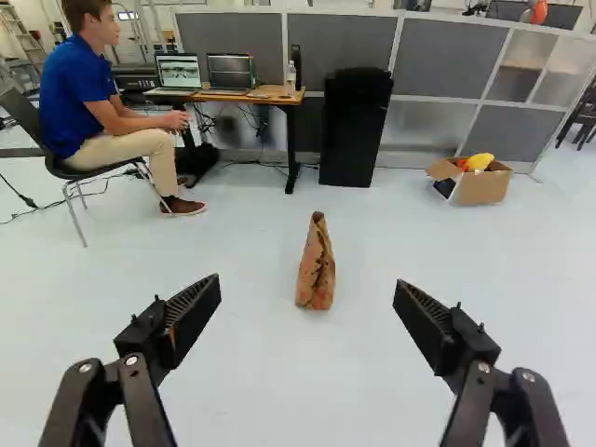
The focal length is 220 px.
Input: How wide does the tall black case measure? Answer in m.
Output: 0.43
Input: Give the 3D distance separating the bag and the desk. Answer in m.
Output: 1.14
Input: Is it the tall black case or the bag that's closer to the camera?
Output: bag
